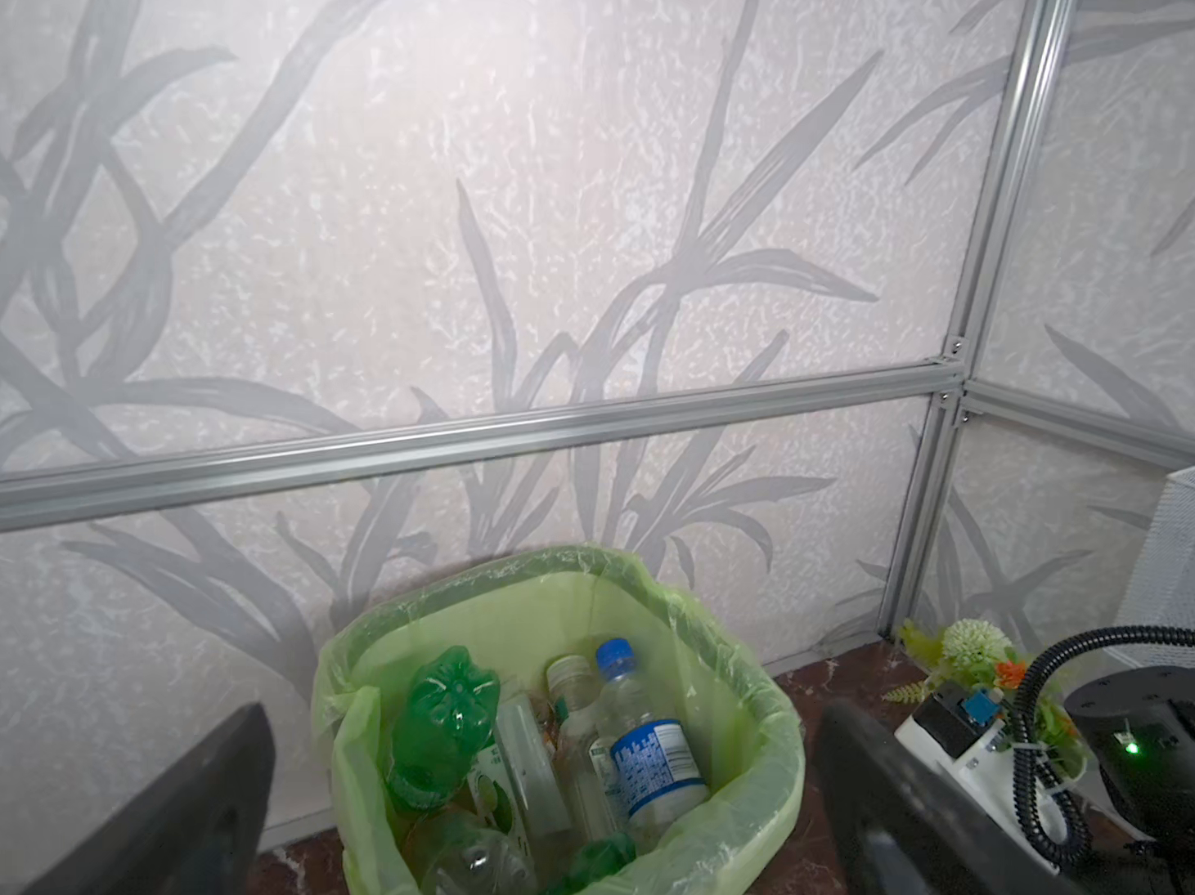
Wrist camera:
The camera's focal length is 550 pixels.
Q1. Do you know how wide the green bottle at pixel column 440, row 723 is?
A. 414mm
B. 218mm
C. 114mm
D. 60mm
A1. D

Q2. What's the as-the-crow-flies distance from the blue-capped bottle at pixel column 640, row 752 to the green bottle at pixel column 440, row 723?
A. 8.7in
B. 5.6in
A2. B

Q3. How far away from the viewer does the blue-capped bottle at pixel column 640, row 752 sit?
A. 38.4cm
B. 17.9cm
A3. A

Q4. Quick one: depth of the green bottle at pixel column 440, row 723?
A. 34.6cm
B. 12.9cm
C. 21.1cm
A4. A

